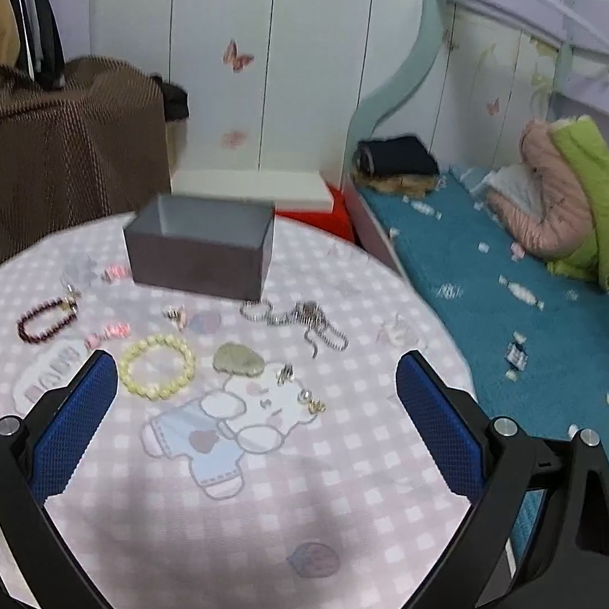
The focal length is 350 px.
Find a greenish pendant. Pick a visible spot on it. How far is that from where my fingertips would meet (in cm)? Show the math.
Where the fingertips would meet: pixel (258, 353), depth ≈ 12.9 cm
Greenish pendant: pixel (238, 359), depth ≈ 28.6 cm
Ahead = object depth - fingertip depth = 28.6 - 12.9 = 15.7 cm
Right of the fingertips ≈ -1.6 cm
Down from the fingertips ≈ 5.0 cm
Total distance = √(ahead² + right² + down²) = √(15.7² + (-1.6)² + 5.0²) = 16.6 cm
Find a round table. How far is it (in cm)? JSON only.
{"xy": [257, 504], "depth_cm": 18.8}
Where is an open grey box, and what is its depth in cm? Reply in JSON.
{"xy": [203, 246], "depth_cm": 32.3}
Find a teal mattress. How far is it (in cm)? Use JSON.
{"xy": [539, 318], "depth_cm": 71.2}
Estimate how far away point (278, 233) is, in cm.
46.6
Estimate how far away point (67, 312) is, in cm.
32.6
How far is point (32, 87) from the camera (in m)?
0.903
